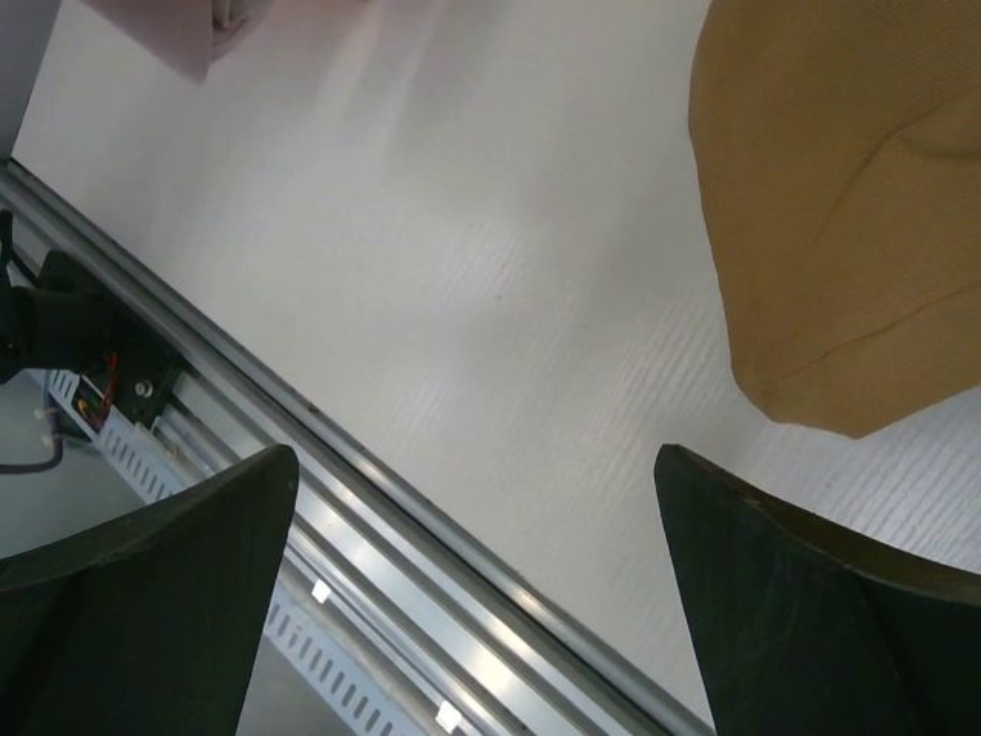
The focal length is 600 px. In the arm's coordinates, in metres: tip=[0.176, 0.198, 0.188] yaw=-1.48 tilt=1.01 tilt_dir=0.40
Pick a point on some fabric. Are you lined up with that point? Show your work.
Fabric: at (836, 115)
Going straight down, the gripper lands at: (631, 434)
Gap right in the picture ≈ 0.093 m
Gap up in the picture ≈ 0.125 m
Picture right, in the arm's axes = (cos(yaw), sin(yaw)) = (cos(-1.48), sin(-1.48)) = (0.091, -0.996)
Picture up, in the arm's axes = (-sin(yaw), cos(yaw)) = (0.996, 0.091)
Move = gap right · picture right + gap up · picture up = 0.093 · (0.091, -0.996) + 0.125 · (0.996, 0.091) = (0.133, -0.081) m
New position = tip + move = (0.176, 0.198) + (0.133, -0.081) = (0.309, 0.117) m
Distance to move = √(0.133² + (-0.081)²) = 0.156 m
Lined up (within 0.02 m)? 0.156 ≥ 0.02, so no
